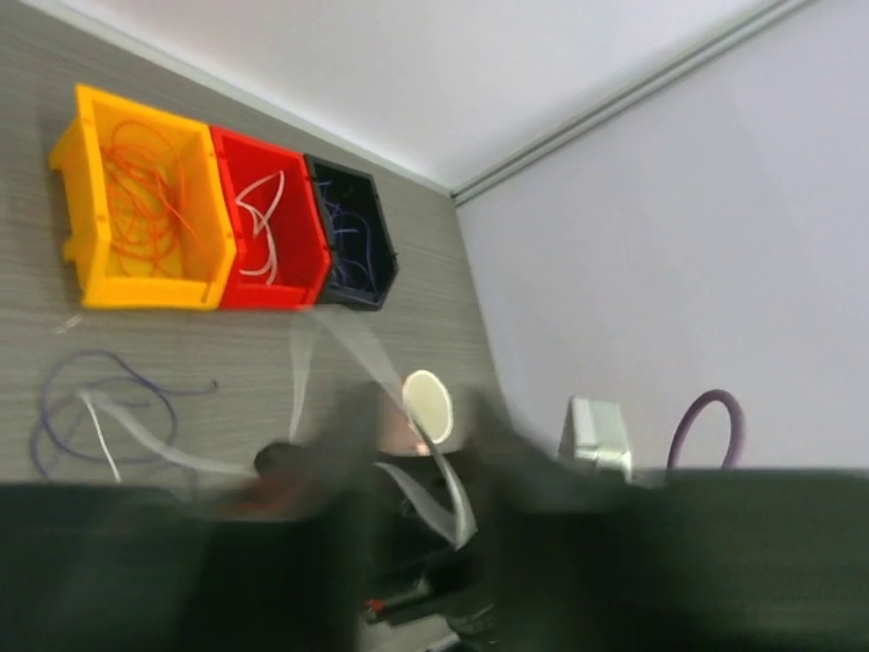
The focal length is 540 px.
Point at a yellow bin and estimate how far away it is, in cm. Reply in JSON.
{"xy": [192, 277], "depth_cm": 53.3}
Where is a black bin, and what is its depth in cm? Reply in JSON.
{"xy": [363, 272], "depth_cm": 71.5}
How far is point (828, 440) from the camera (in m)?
0.703
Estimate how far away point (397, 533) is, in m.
0.255
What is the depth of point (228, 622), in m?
0.074
